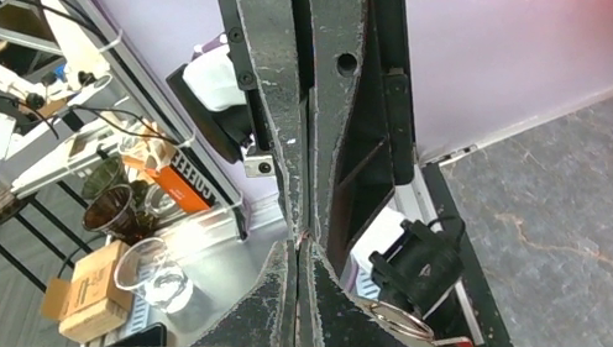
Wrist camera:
- Quick one: point (483, 12) or point (355, 227), which is farther out from the camera? Answer in a sentence.
- That's point (483, 12).
- Quick one: point (386, 87) or point (502, 147), which is farther out from the camera? Answer in a sentence.
- That's point (502, 147).
- Quick one: point (351, 136) or point (577, 21), which is farther out from the camera? Answer in a sentence.
- That's point (577, 21).
- Give the depth of point (74, 213) relative to the camera. Answer in a sentence.
- It's about 2.351 metres away.
- Estimate, in the real 3D scene, the distance from point (74, 213) to point (351, 136). Tell me briefly.
- Somewhere around 2.385 metres.
